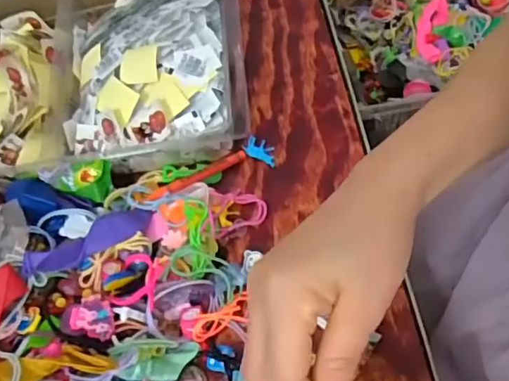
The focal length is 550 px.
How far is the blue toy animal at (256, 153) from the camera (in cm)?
46.9
